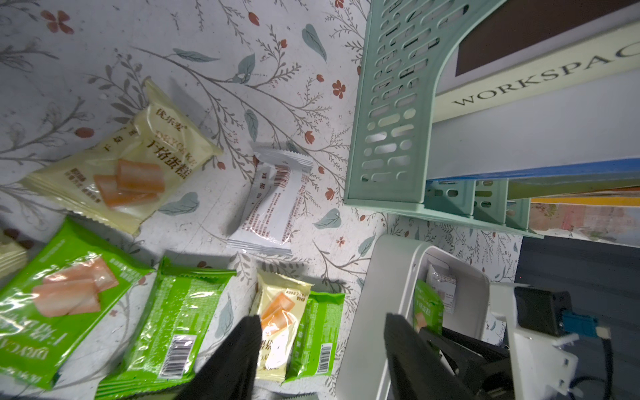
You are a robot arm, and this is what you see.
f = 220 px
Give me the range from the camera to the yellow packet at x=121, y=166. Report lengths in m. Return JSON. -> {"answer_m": 0.128}
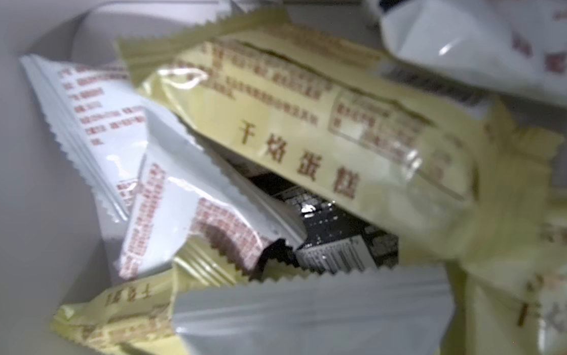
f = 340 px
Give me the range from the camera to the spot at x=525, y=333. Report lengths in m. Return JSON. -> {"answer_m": 0.067}
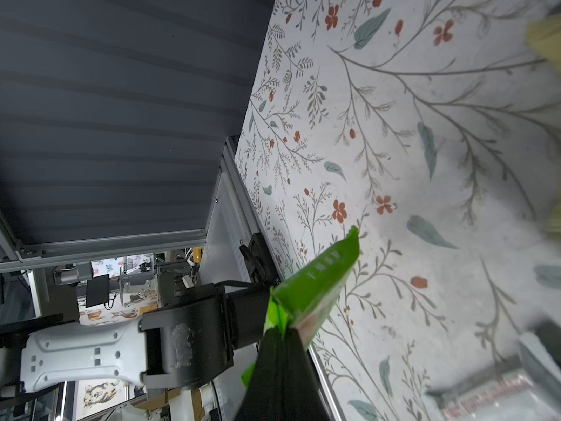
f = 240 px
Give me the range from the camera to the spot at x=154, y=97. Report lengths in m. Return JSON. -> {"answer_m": 0.362}
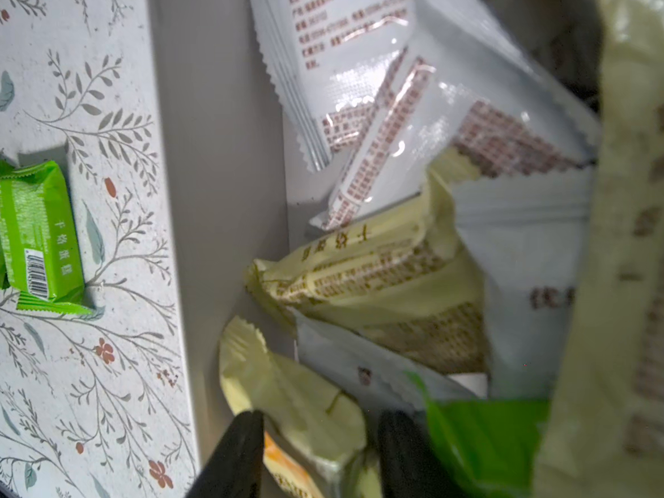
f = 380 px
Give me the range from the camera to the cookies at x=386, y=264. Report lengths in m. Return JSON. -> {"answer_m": 0.087}
